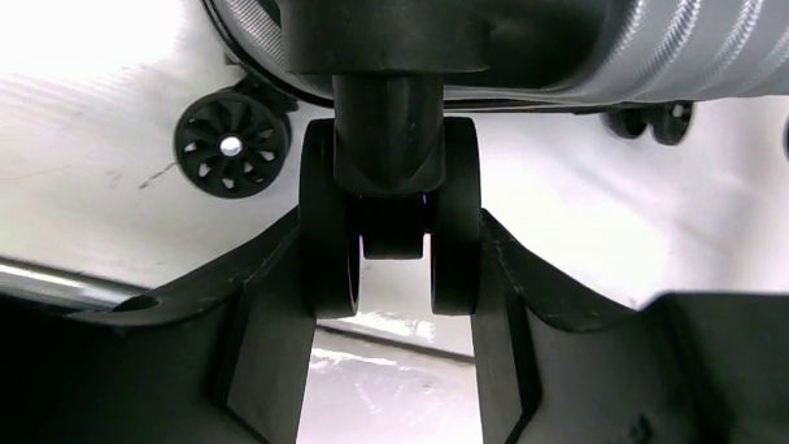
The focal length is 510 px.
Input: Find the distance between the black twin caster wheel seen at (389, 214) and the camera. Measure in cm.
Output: Around 12.2 cm.
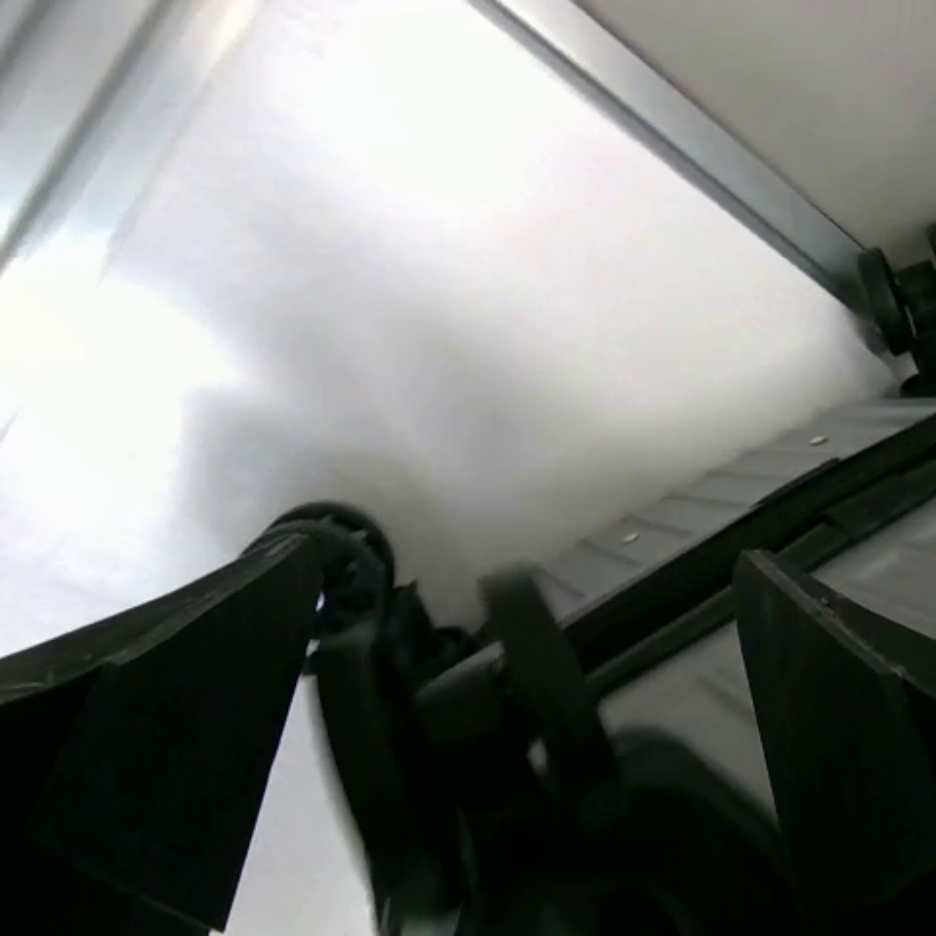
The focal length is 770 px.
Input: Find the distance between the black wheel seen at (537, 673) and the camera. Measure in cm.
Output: Around 14.7 cm.
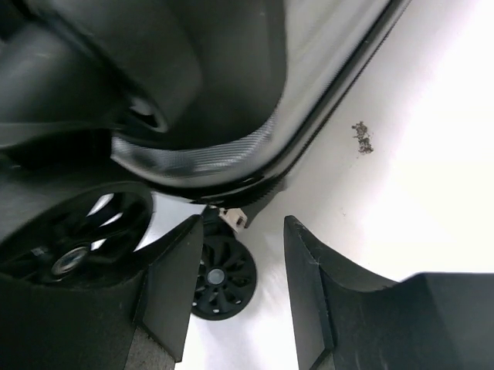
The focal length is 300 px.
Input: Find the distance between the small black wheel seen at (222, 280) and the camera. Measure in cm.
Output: Around 21.0 cm.
